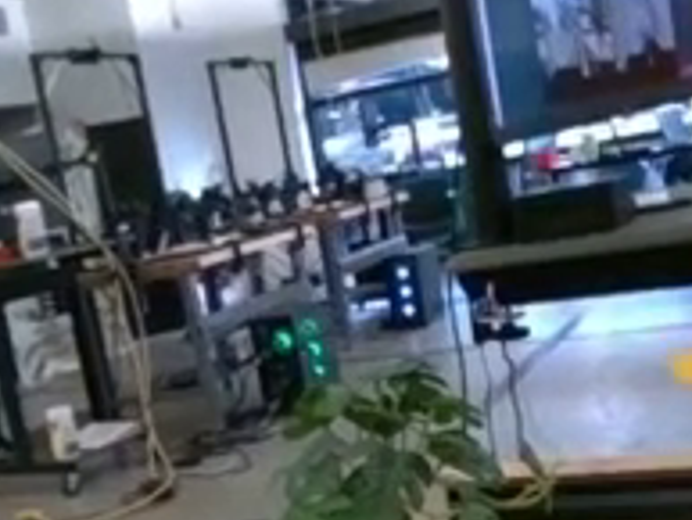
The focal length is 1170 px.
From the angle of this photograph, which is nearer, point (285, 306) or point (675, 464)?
point (675, 464)

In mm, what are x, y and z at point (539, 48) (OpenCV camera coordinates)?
(207, -224, 1312)

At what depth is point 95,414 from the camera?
4697 mm

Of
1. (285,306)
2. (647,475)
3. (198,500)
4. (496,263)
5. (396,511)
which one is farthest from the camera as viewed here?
(285,306)

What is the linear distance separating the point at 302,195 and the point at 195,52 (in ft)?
2.90

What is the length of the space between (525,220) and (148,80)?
4422mm

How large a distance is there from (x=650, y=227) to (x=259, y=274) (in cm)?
397.2

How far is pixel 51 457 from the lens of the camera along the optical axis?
4.55 m

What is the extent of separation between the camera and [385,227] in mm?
5236

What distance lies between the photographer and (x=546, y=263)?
49.26 inches

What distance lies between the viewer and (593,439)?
3159mm

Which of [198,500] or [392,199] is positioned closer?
[198,500]

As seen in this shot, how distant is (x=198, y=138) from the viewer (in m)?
5.51

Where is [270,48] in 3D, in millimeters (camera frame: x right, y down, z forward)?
(-357, -959, 5526)

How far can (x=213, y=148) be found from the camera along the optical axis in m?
5.50

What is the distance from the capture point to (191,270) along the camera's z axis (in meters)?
4.72

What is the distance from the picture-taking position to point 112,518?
13.113ft

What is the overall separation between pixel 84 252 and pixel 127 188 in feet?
1.68

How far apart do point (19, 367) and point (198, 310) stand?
2.612ft

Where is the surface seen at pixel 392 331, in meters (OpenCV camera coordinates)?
(0.201, 0.326, 5.198)

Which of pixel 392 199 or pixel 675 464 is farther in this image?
pixel 392 199

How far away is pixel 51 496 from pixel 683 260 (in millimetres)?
3620

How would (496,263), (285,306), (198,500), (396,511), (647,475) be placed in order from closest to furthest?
(396,511), (647,475), (496,263), (198,500), (285,306)
